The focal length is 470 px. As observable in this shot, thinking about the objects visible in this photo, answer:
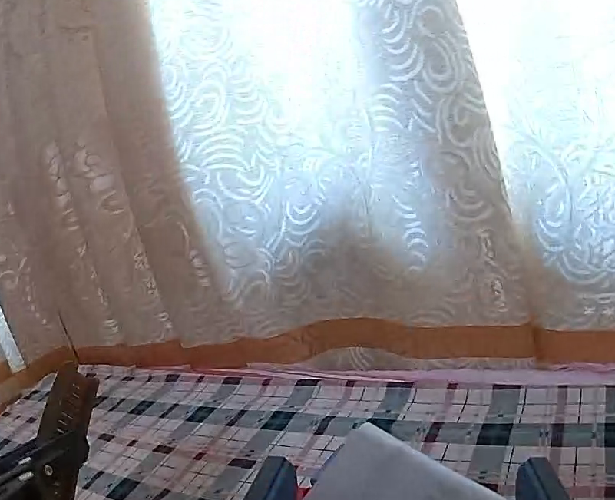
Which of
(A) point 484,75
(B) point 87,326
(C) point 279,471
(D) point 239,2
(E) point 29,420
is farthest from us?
(B) point 87,326

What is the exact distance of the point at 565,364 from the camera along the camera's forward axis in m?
0.322

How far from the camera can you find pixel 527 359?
34.0 cm

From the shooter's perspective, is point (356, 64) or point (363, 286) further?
point (363, 286)

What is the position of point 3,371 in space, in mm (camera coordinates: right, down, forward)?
(-535, 170, 673)

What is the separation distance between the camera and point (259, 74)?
1.293ft

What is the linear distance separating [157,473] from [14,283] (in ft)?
1.428

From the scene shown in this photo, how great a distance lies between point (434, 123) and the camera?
30.8 cm

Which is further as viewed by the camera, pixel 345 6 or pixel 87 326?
pixel 87 326

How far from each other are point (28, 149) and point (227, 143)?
32.5cm

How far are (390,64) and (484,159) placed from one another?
0.094 m

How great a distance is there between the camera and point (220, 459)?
1.048 feet

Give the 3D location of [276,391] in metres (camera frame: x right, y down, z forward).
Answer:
(-0.029, 0.122, 0.402)

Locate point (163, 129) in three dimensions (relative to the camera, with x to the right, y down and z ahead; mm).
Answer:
(-131, -111, 405)

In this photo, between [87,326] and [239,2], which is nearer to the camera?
[239,2]

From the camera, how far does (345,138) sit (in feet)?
1.252

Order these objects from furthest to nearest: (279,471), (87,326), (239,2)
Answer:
(87,326) > (239,2) > (279,471)

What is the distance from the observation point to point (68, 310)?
1.912 feet

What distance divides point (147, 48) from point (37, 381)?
52.5cm

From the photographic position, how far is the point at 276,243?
1.394 feet

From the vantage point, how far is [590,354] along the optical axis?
1.028 ft

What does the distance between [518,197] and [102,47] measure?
1.333 feet

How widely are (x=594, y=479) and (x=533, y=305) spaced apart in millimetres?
157
